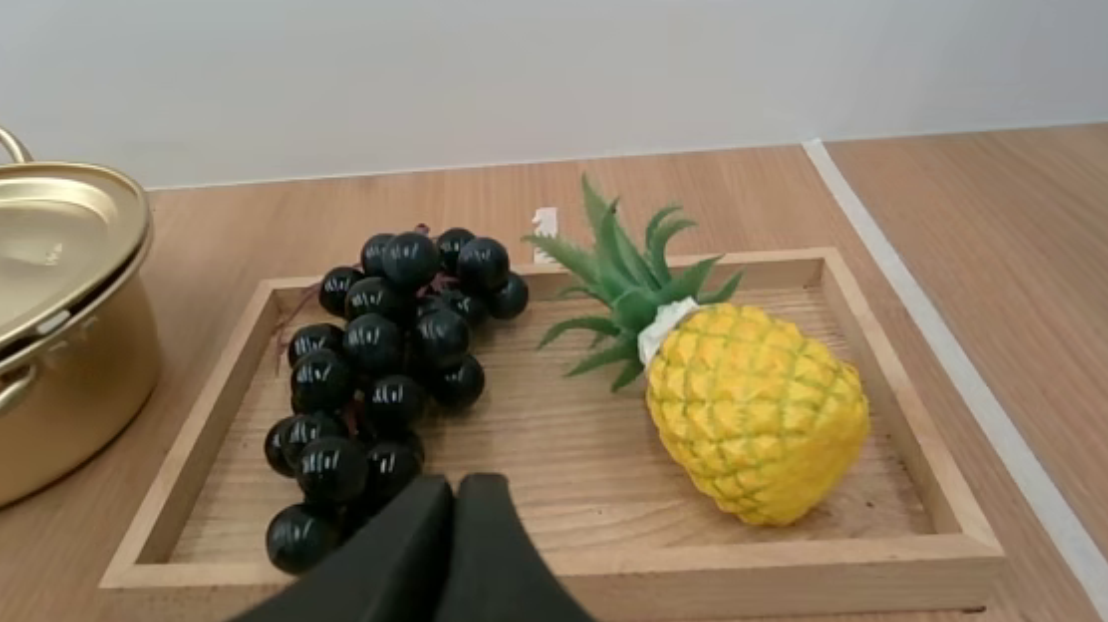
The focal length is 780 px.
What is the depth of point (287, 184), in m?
0.49
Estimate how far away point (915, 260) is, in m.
0.37
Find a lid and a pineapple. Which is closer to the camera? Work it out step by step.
Lid: at (36, 232), depth: about 31.1 cm
Pineapple: at (760, 411), depth: about 21.7 cm
Comparison: 21.7 < 31.1
Answer: pineapple
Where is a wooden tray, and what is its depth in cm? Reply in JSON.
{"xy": [644, 549], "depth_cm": 24.3}
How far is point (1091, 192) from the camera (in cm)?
40.5
